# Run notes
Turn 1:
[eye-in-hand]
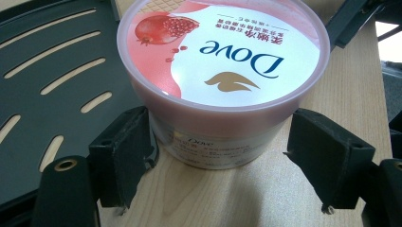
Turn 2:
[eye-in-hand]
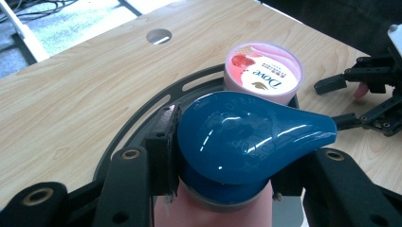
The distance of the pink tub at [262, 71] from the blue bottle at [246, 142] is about 196 millimetres.
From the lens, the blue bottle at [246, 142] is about 73 millimetres away.
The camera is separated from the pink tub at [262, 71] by 249 millimetres.
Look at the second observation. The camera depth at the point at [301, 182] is 81 millimetres.
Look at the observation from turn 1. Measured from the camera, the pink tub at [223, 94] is 68 millimetres away.
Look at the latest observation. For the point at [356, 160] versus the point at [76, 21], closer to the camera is the point at [356, 160].
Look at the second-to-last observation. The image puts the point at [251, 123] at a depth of 72 millimetres.
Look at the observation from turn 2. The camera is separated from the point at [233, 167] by 71 millimetres.
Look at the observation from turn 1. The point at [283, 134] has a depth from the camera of 144 millimetres.
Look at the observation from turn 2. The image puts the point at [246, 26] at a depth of 425 millimetres.
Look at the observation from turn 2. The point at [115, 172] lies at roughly 64 millimetres from the camera.
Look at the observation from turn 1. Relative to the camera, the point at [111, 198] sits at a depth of 68 millimetres.
